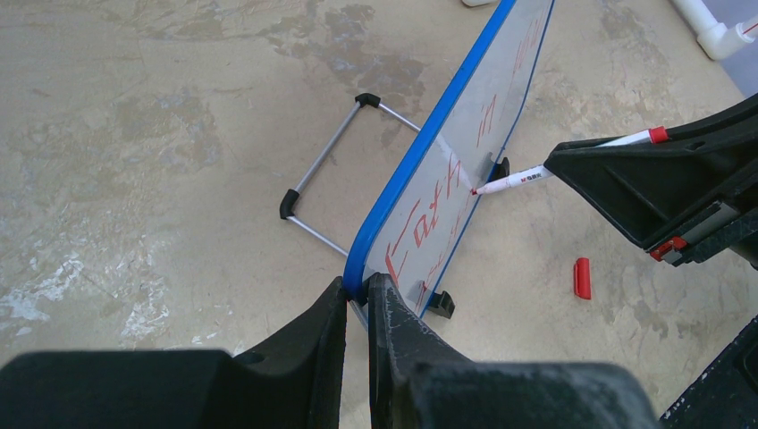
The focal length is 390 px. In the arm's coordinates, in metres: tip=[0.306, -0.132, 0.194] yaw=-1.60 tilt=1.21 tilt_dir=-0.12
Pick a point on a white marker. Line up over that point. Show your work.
White marker: pixel (653, 136)
Spot straight below the gripper: (319, 321)
Offset right in the picture ~ 0.173 m
Offset up in the picture ~ 0.095 m
Picture right, in the arm's axes = (cos(yaw), sin(yaw)) = (cos(-1.60), sin(-1.60)) = (-0.029, -1.000)
Picture up, in the arm's axes = (-sin(yaw), cos(yaw)) = (1.000, -0.029)
Move = offset right * picture right + offset up * picture up = 0.173 * (-0.029, -1.000) + 0.095 * (1.000, -0.029) = (0.090, -0.176) m
Target = tip + move = (0.306, -0.132) + (0.090, -0.176) = (0.396, -0.308) m
Length of the move = sqrt(0.090**2 + (-0.176)**2) = 0.198 m
Lined up already (within 0.02 m)? 0.198 >= 0.02, so no
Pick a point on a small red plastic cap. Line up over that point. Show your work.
Small red plastic cap: pixel (583, 286)
Spot straight below the gripper: (319, 321)
Offset right in the picture ~ 0.260 m
Offset up in the picture ~ 0.041 m
Picture right, in the arm's axes = (cos(yaw), sin(yaw)) = (cos(-1.60), sin(-1.60)) = (-0.029, -1.000)
Picture up, in the arm's axes = (-sin(yaw), cos(yaw)) = (1.000, -0.029)
Move = offset right * picture right + offset up * picture up = 0.260 * (-0.029, -1.000) + 0.041 * (1.000, -0.029) = (0.033, -0.261) m
Target = tip + move = (0.306, -0.132) + (0.033, -0.261) = (0.339, -0.393) m
Length of the move = sqrt(0.033**2 + (-0.261)**2) = 0.263 m
Lined up already (within 0.02 m)? 0.263 >= 0.02, so no
